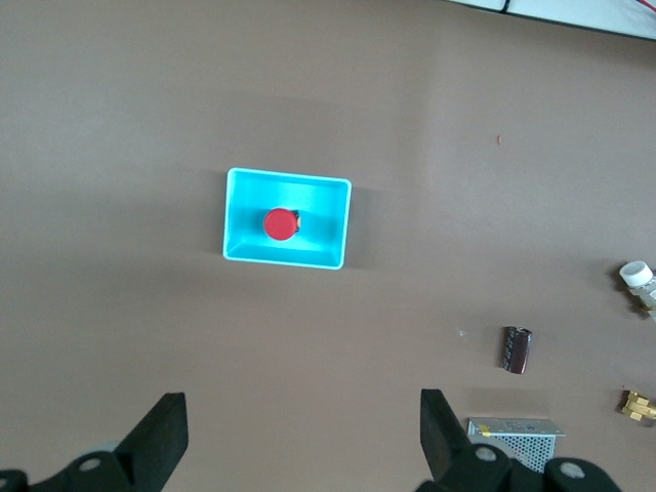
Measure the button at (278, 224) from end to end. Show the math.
Real size ≈ 4.0 cm
Opposite edges: (263, 224), (298, 224)
Size in pixels = 298 - 263 = 35 px
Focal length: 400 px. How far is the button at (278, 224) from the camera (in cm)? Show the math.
Depth = focal length · real size / size in pixels = 400 · 4.0 / 35 = 45.7 cm
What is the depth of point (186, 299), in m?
0.553
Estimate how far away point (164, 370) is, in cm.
56.7
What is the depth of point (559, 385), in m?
0.592
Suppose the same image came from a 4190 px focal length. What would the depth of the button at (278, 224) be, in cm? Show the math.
Depth = focal length · real size / size in pixels = 4190 · 4.0 / 35 = 478.9 cm
